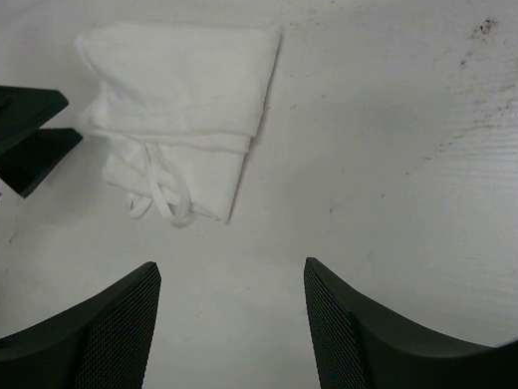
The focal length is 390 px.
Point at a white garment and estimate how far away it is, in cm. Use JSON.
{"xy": [176, 109], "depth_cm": 27.2}
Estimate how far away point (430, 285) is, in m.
0.194
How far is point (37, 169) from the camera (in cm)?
34.9
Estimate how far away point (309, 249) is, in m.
0.232
